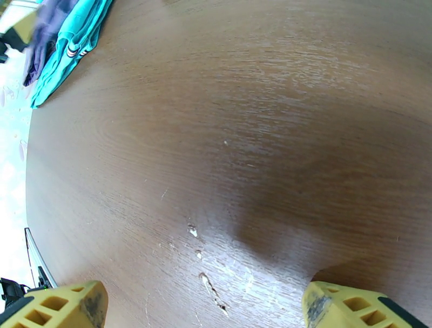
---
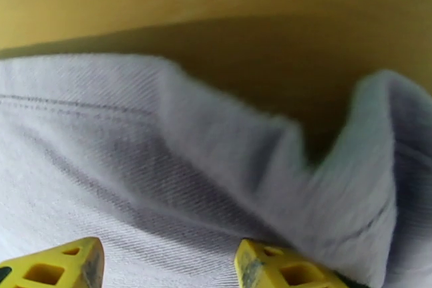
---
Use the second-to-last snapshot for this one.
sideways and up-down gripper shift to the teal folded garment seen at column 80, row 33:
Left 6.2 inches, up 6.0 inches.
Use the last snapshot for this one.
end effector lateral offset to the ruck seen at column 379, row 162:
Right 2.2 inches.
